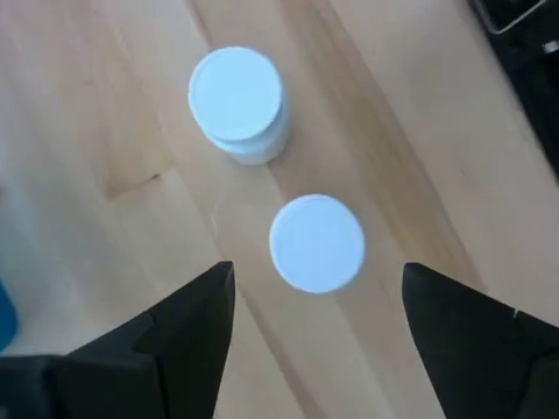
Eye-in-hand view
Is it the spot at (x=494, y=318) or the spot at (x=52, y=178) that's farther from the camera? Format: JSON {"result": "spot at (x=52, y=178)"}
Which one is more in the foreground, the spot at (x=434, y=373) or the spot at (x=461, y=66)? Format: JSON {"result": "spot at (x=434, y=373)"}
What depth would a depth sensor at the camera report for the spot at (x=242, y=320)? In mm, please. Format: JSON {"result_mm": 225}
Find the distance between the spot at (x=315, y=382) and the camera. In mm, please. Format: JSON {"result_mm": 225}
